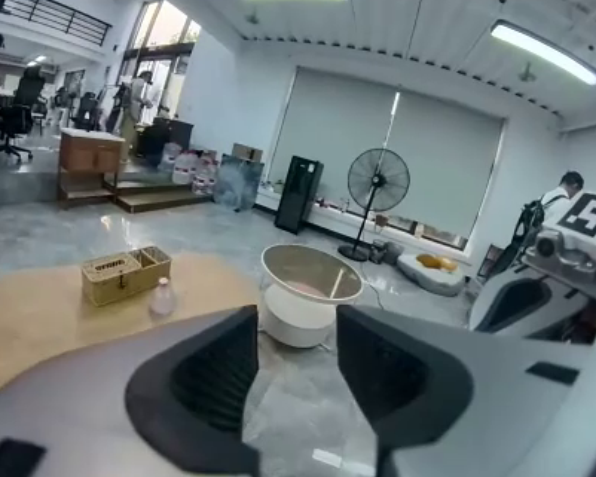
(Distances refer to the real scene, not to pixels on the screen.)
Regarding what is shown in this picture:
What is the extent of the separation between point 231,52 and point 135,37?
14.119ft

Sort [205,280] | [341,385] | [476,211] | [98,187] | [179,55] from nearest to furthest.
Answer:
[205,280], [341,385], [98,187], [476,211], [179,55]

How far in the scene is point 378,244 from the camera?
10.169ft

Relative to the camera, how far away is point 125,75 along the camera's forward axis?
4.610 meters

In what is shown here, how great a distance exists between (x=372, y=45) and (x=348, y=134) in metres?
1.446

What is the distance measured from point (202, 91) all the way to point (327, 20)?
9.474 feet

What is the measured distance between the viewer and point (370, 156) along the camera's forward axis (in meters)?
2.704

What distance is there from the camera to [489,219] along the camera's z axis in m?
2.871

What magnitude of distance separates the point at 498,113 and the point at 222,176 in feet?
14.967

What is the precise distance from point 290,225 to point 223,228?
96.4 centimetres

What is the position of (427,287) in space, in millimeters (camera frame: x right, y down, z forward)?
(1553, 641, 2542)

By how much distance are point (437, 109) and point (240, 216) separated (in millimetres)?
3553

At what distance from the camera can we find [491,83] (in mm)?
2224

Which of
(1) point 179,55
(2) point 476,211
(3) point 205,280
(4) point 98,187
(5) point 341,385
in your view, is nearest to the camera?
(3) point 205,280

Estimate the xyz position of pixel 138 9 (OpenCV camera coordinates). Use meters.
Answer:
(-4.998, -6.610, 3.746)

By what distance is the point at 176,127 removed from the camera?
3242 mm

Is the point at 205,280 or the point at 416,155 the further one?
the point at 416,155

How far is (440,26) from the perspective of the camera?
151.7cm

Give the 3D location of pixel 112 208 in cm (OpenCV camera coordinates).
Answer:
(-211.9, -25.2, 214.1)

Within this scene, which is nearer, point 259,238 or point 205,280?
point 205,280

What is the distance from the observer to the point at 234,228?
2.824 meters

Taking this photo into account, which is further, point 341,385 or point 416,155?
point 416,155

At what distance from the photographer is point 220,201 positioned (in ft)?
11.504
